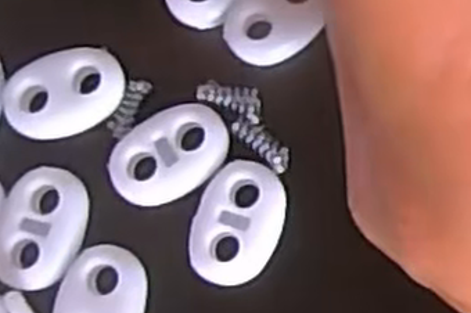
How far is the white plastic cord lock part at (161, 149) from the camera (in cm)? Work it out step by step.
Endpoints: (112, 184), (226, 127)
Actual span ~ 2.3 cm
Span in pixels = sqrt((226 - 112)**2 + (184 - 127)**2) = 127 px
Focal length ~ 1020 px
Distance from the camera = focal length * actual span / span in pixels = 1020 * 2.3 / 127 = 18.5 cm
